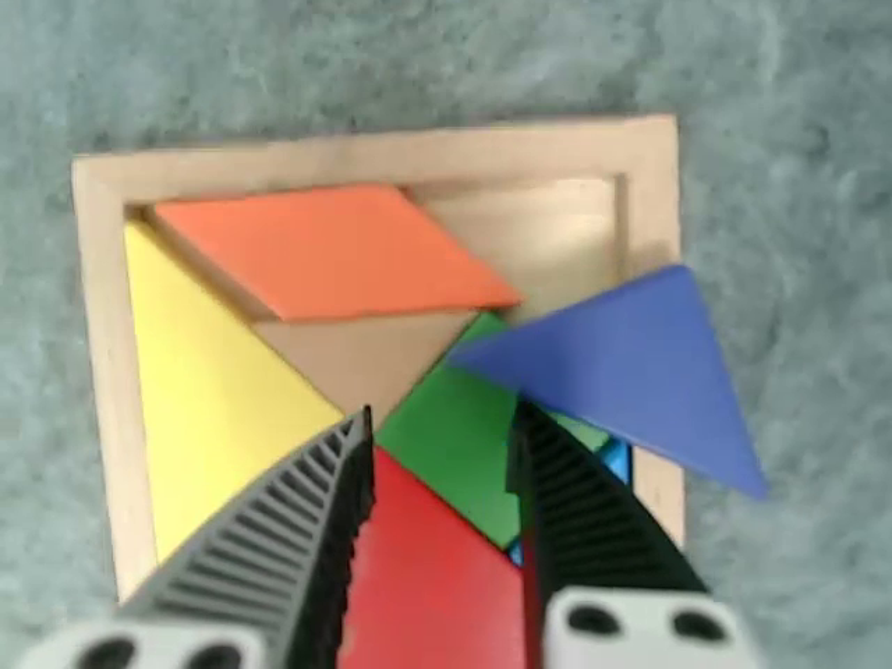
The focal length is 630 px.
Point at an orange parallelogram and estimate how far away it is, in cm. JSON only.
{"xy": [336, 251], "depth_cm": 12.5}
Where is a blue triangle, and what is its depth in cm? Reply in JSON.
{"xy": [627, 368], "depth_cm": 12.1}
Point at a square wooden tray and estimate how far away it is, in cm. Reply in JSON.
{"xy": [98, 279], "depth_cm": 12.9}
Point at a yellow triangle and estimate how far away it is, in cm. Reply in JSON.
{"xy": [211, 392], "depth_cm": 12.9}
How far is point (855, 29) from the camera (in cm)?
12.2
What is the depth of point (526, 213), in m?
0.127
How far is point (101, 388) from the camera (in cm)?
13.1
